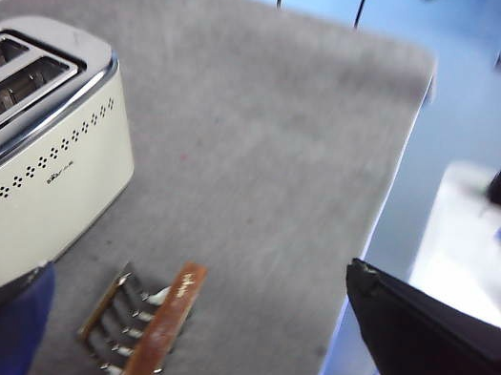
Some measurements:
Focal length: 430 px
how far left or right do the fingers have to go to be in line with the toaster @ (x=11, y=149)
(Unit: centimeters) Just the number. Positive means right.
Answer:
-14.8
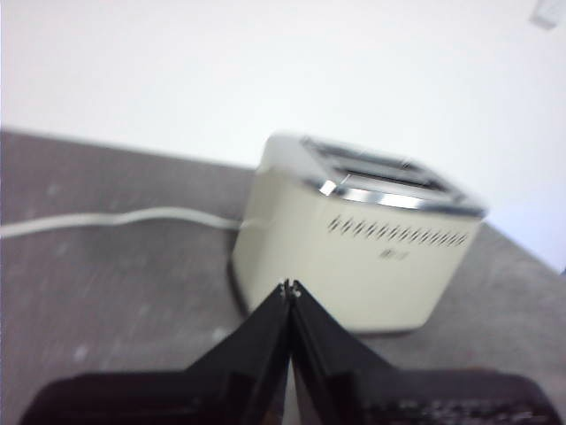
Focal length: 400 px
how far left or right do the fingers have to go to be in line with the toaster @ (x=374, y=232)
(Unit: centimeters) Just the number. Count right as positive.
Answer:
+8.1
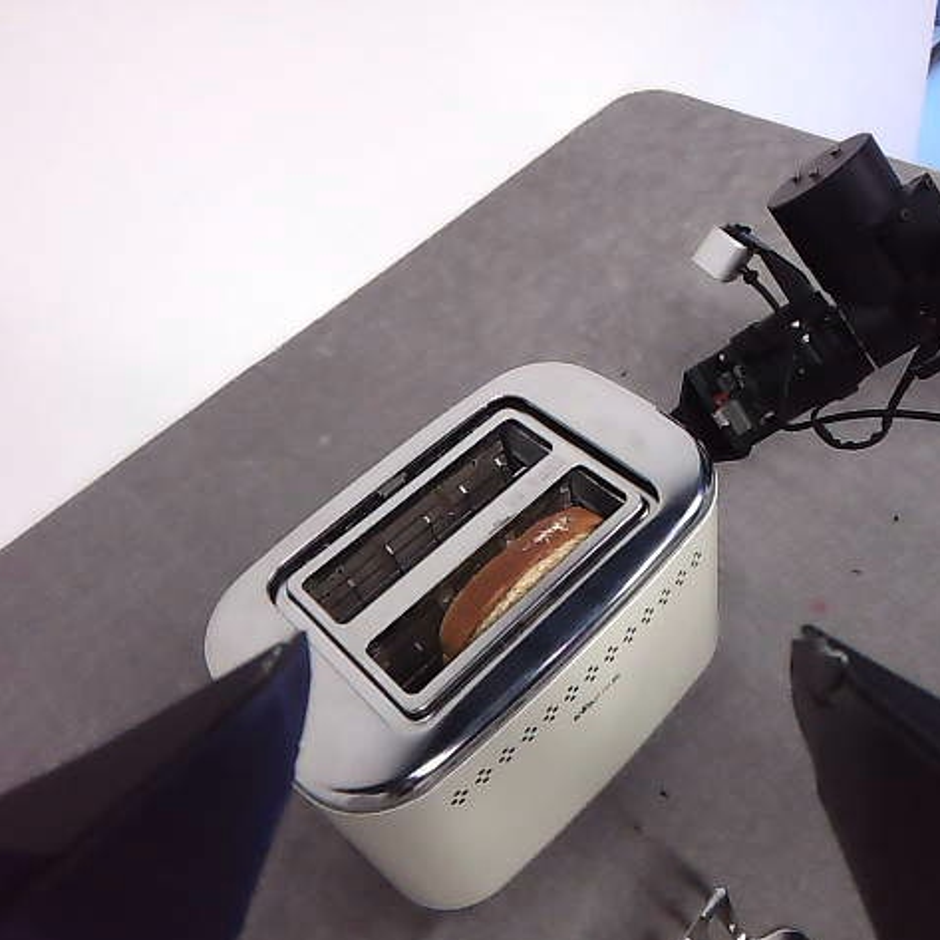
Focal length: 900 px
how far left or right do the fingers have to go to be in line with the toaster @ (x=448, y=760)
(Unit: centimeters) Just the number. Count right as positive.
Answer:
-4.3
